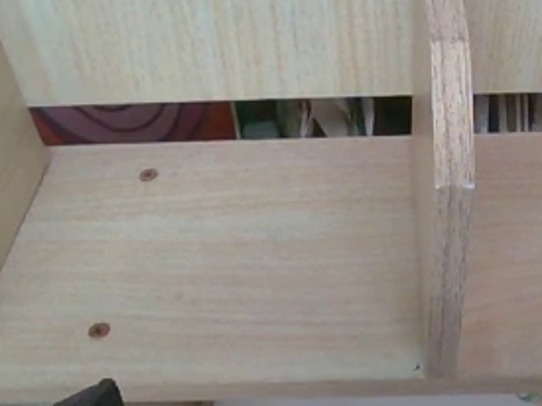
Quick one: pixel (464, 56) or pixel (477, 294), which is farther out from the camera?
Answer:
Pixel (477, 294)
What depth does the camera see pixel (529, 227) at?
Answer:
12.6 in
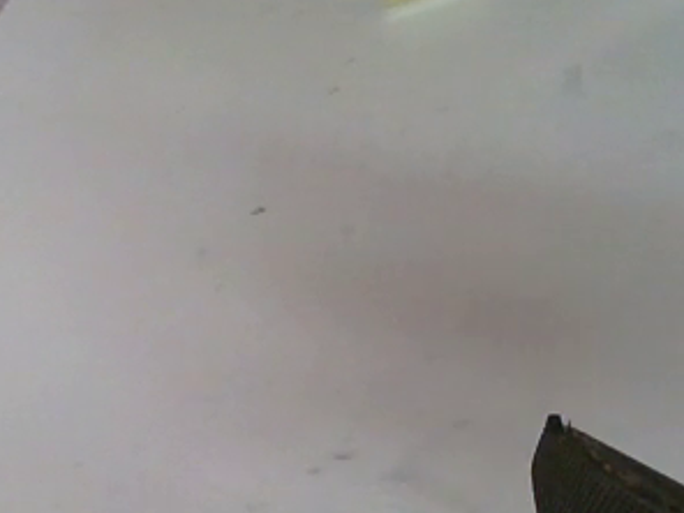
Quick one: pixel (414, 317) or pixel (47, 98), which is farther out from the camera?
Answer:
Pixel (47, 98)
What depth does the camera see pixel (601, 222) at?
Answer:
13.9 in
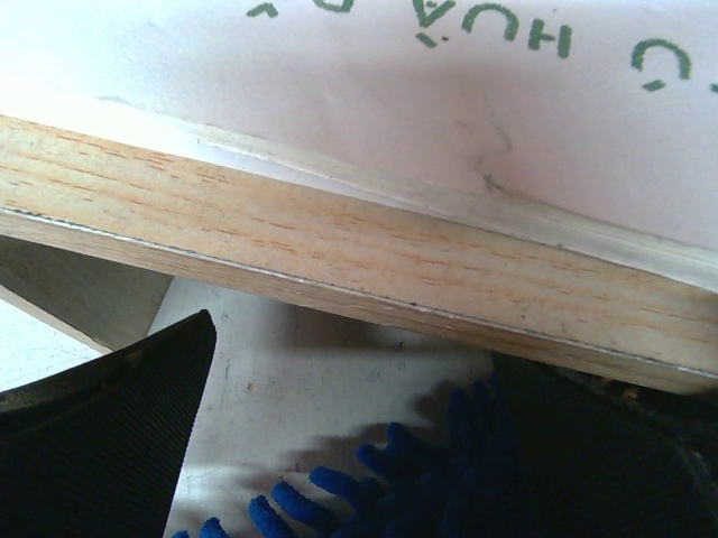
Quick one: pixel (595, 385) or pixel (62, 36), which is farther out from the camera?
Answer:
Pixel (595, 385)
What depth does the camera see pixel (215, 482) at?
Answer:
6.4 in
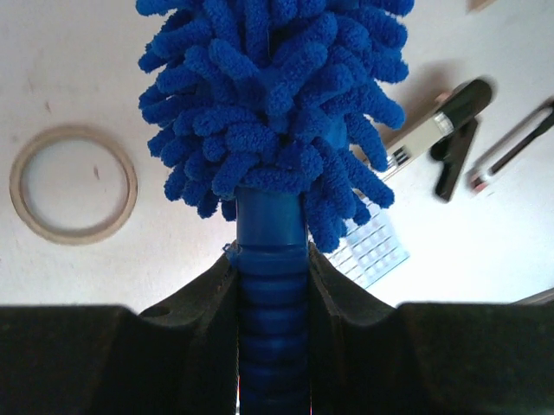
Quick one: pixel (184, 261) or pixel (325, 35), which is farther out from the camera?
Answer:
Pixel (184, 261)
What depth does the camera see pixel (288, 113) at?
Answer:
3.9 in
